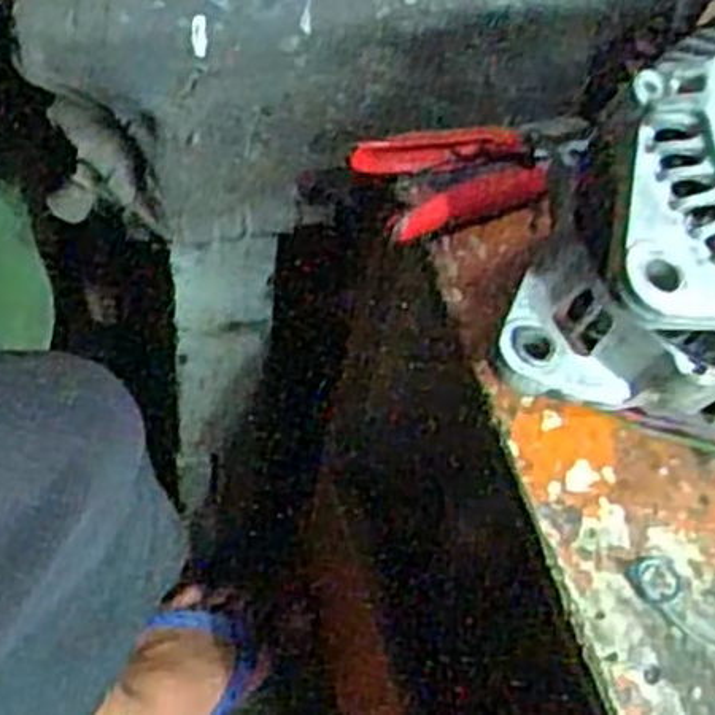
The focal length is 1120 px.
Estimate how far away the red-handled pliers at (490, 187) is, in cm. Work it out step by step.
Edge pixels: (354, 172), (588, 124)
Real size across the view ≈ 11.6 cm
Size in the image = √((588 - 354)² + (172 - 124)²) = 239 px
Distance = focal length × real size / size in the image = 1120 × 11.6 / 239 = 54.4 cm
